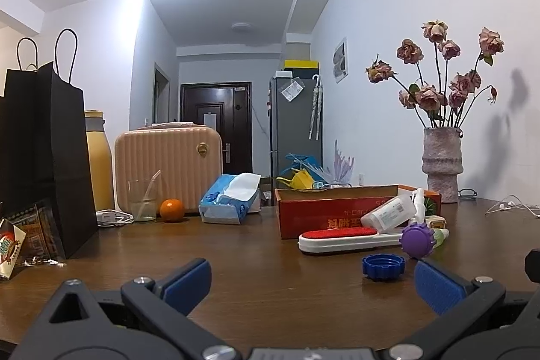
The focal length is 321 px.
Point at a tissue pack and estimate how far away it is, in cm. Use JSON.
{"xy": [229, 198], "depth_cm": 69.2}
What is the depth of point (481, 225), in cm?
61.7
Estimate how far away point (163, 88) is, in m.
4.03
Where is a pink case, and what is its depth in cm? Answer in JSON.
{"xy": [168, 166], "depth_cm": 78.2}
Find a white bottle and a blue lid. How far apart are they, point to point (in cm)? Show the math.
White bottle: pixel (390, 214), depth: about 52.5 cm
Blue lid: pixel (381, 266), depth: about 36.1 cm
Gap across the image: about 6.6 cm
Depth gap = 52.5 - 36.1 = 16.4 cm
Distance = sqrt(gap across the image^2 + depth gap^2) = sqrt(6.6^2 + 16.4^2) = 17.7 cm
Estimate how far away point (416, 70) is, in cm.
148.9
